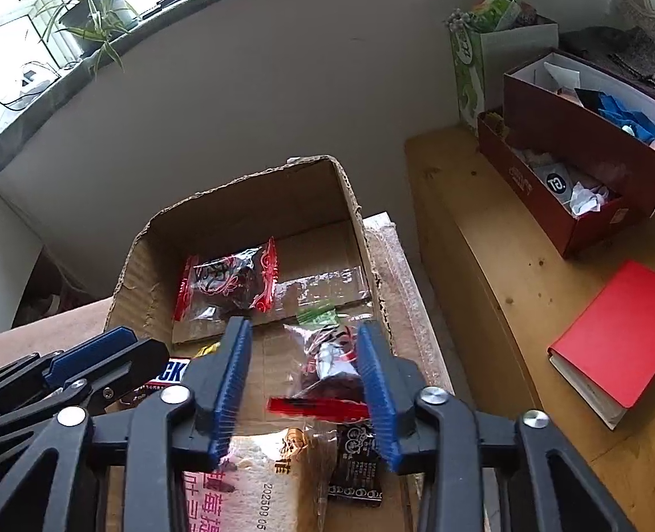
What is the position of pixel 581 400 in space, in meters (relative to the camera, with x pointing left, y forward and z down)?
(-0.323, 0.336, 0.176)

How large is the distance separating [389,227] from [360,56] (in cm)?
46.0

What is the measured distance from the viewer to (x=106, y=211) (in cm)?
70.7

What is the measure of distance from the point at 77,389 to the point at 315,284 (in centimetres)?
16.9

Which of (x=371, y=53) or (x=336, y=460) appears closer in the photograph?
(x=336, y=460)

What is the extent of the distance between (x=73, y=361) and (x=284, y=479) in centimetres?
12.1

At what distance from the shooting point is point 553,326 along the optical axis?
1.332ft

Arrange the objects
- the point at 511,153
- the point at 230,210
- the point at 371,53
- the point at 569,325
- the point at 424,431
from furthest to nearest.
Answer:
the point at 371,53 → the point at 511,153 → the point at 569,325 → the point at 230,210 → the point at 424,431

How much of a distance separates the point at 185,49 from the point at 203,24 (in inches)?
2.20

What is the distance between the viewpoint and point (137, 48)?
0.462 m

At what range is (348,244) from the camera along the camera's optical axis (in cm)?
25.7

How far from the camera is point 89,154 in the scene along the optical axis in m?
0.588

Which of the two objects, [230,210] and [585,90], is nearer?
[230,210]

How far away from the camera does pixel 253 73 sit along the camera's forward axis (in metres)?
0.553

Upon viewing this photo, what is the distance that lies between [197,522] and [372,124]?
710mm

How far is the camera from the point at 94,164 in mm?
610

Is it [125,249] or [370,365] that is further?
[125,249]

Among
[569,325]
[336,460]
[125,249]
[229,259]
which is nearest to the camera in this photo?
[336,460]

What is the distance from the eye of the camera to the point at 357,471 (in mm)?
155

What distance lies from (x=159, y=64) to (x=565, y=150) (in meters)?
0.700

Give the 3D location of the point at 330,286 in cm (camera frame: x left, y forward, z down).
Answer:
(-0.2, 24.2, 1.4)

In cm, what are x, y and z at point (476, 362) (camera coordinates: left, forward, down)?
(-28.5, 61.4, 18.8)

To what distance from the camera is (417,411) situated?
0.077 m
